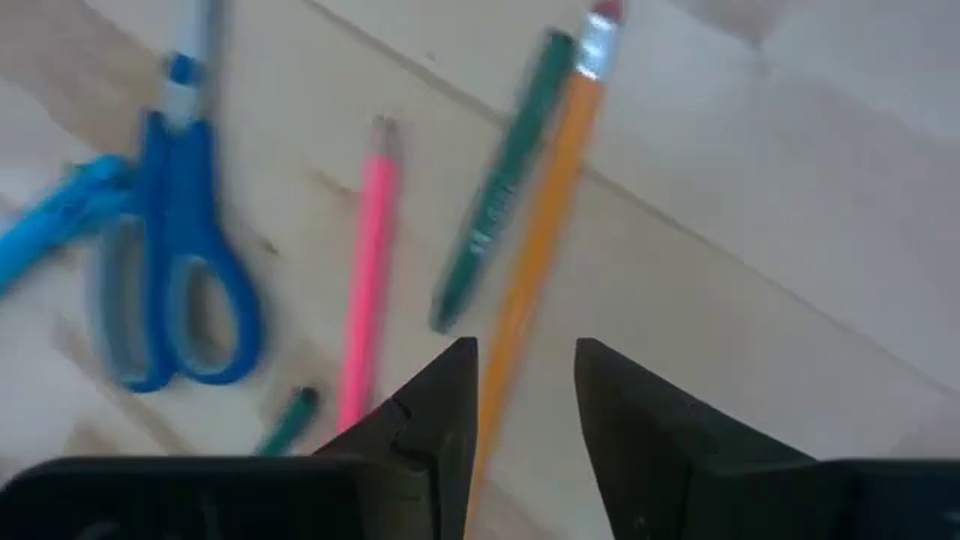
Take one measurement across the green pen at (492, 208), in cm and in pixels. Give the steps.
Physical size ≈ 9.0 cm
Opposite edges: (438, 332), (568, 35)
Size in pixels = sqrt((568 - 438)^2 + (332 - 35)^2) = 324 px
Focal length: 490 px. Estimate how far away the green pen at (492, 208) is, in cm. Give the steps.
Depth = focal length * physical size / size in pixels = 490 * 9.0 / 324 = 13.6 cm
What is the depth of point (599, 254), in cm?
13.3
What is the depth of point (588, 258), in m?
0.133
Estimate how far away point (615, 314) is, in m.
0.133
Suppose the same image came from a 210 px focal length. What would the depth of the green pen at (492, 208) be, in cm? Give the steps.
Depth = focal length * physical size / size in pixels = 210 * 9.0 / 324 = 5.8 cm
